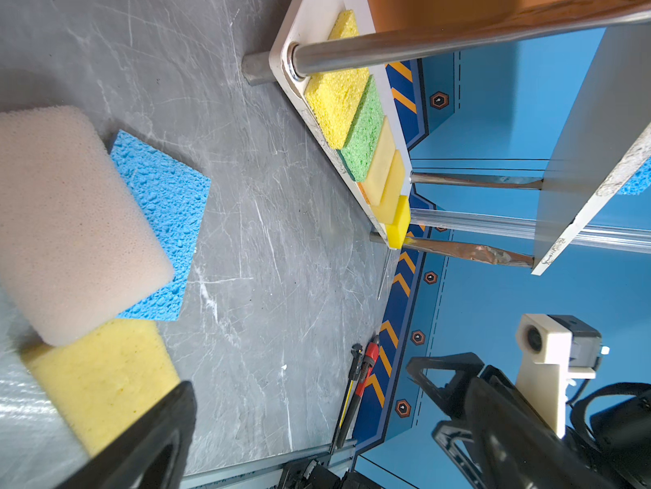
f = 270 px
Input: Would pushing the pale tan sponge at (47, 216) toward the blue sponge at (169, 189) send it rightward in this image?
Output: yes
Input: Putting the pale tan sponge at (47, 216) and the blue sponge at (169, 189) in a lunchbox without changing their sideways order in the image, on which side does the blue sponge at (169, 189) end up: right or left?
Output: right
Input: Would the camera flash's light be weaker by the time it reached the pale tan sponge at (47, 216) than at the blue sponge at (169, 189)?
Output: no
